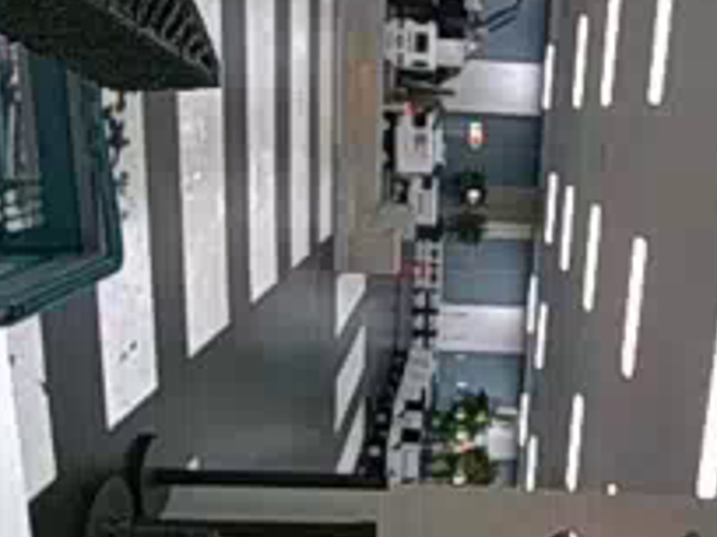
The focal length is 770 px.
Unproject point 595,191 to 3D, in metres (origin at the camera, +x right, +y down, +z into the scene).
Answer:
(2.749, -0.909, 8.581)

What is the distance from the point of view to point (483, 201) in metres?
13.04

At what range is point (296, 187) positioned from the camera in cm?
528.7

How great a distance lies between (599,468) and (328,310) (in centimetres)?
323.4

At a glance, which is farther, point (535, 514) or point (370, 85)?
point (370, 85)

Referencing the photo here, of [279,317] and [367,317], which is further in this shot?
[367,317]

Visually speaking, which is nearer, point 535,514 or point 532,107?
point 535,514

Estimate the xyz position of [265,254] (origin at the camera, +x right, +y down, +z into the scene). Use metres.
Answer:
(-0.506, -0.076, 4.545)

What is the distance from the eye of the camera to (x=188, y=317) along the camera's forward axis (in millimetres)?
3362

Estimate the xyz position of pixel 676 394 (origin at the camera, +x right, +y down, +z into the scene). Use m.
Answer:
(2.224, 0.886, 5.027)

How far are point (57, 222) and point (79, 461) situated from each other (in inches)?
84.48

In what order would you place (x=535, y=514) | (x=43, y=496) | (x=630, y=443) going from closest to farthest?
(x=43, y=496), (x=535, y=514), (x=630, y=443)

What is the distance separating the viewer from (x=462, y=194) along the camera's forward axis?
13043 mm

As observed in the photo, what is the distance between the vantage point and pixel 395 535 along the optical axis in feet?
9.49

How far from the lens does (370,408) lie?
9.92 m

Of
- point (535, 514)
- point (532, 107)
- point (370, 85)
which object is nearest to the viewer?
point (535, 514)

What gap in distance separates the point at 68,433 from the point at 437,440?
8.97 metres

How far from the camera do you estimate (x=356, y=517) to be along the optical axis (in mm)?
3080

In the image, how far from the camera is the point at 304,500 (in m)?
3.27

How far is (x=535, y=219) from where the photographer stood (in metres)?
12.93

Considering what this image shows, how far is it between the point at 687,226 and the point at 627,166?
2.17 m

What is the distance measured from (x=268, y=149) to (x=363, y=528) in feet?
8.50

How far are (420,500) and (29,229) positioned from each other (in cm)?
284.3
